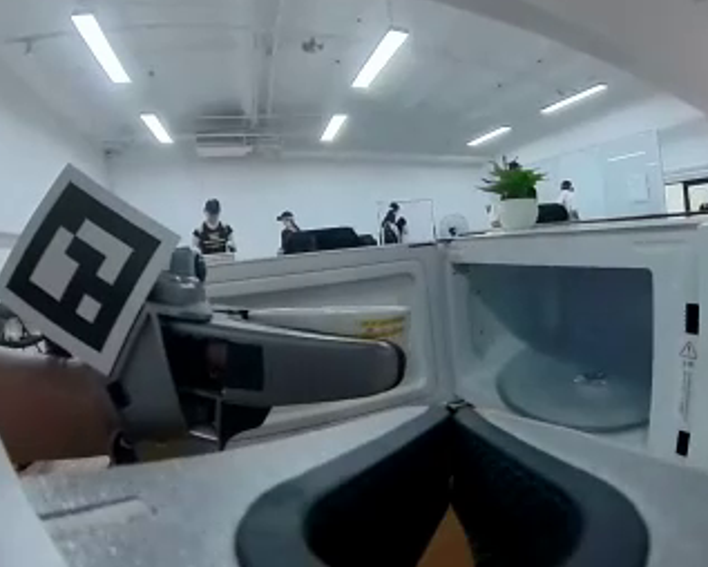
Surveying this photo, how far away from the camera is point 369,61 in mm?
2919

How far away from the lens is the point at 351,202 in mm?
5457

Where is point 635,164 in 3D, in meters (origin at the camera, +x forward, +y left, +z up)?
(3.281, -3.683, 1.603)

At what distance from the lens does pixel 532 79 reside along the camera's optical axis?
360.8 cm

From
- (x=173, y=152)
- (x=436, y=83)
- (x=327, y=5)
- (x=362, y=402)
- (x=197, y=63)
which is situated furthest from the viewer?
(x=173, y=152)

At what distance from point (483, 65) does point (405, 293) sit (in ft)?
14.285

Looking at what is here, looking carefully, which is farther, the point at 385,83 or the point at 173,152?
the point at 173,152

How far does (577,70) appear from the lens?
3.172 meters

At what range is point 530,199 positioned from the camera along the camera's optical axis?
412 mm

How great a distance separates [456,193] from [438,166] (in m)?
0.552

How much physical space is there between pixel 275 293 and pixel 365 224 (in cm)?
506.4

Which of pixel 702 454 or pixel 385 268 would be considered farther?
pixel 385 268

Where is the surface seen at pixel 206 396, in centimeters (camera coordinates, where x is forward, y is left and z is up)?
(15.3, 6.7, -5.0)

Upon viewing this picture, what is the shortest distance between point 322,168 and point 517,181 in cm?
549.9

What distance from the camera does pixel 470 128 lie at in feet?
15.706

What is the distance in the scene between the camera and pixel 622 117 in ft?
10.942

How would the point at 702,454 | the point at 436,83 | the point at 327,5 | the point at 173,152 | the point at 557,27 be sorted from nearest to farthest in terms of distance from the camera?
the point at 702,454, the point at 557,27, the point at 327,5, the point at 436,83, the point at 173,152

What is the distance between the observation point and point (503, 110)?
446.6 centimetres

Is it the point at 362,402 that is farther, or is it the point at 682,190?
the point at 682,190

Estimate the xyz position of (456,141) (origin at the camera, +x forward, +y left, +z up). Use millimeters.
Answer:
(4931, -1556, 2284)

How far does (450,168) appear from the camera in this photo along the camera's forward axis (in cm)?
512.4

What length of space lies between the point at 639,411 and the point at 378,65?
11.756ft

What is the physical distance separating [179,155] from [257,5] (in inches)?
132.22
